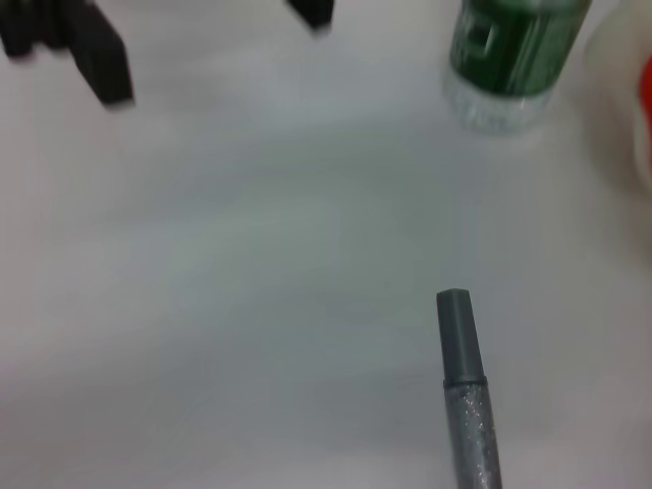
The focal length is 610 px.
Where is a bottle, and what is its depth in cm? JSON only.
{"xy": [512, 45], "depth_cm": 28.8}
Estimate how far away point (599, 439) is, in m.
0.266
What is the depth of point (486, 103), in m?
0.324
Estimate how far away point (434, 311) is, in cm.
29.3
